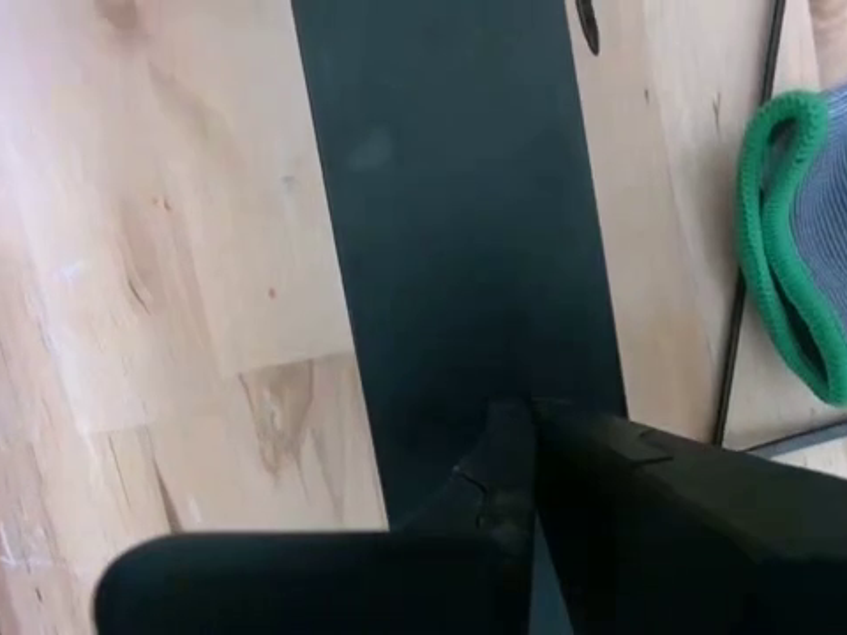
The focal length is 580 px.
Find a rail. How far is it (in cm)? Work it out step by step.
Pixel: (449, 231)
Edge pixels: (339, 263), (596, 219)
Apparent span = sqrt((596 - 339)**2 + (263 - 219)**2) = 261 px
True span ~ 7.2 cm
Depth = focal length * true span / apparent span = 580 * 7.2 / 261 = 16.0 cm
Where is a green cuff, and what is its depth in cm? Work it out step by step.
Pixel: (777, 258)
Edge pixels: (772, 101), (810, 386)
Apparent span = sqrt((810 - 772)**2 + (386 - 101)**2) = 288 px
True span ~ 7.1 cm
Depth = focal length * true span / apparent span = 580 * 7.1 / 288 = 14.3 cm
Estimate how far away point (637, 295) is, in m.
0.158
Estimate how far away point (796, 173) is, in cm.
13.2
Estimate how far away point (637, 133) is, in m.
0.155
